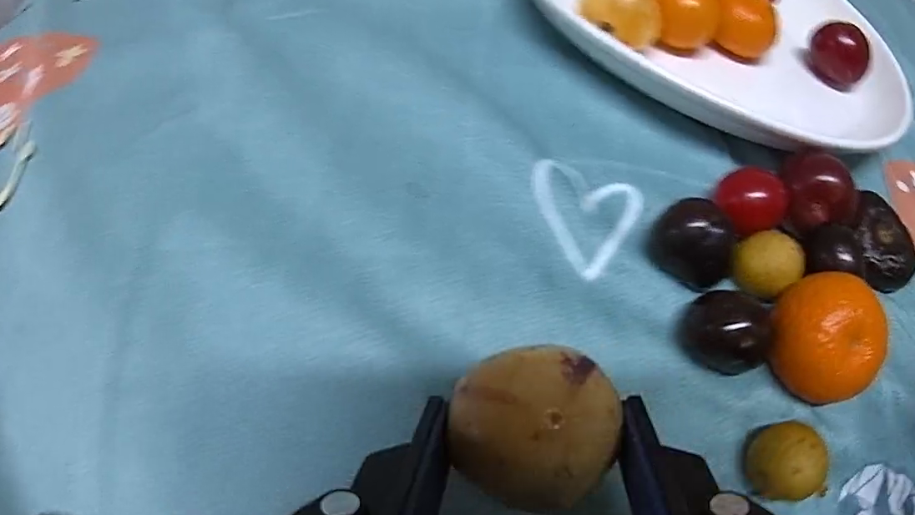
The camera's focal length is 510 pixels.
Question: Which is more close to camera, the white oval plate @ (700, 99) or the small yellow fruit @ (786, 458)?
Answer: the small yellow fruit

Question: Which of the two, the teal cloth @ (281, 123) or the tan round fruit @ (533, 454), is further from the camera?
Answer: the teal cloth

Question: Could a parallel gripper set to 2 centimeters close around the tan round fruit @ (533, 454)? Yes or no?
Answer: no

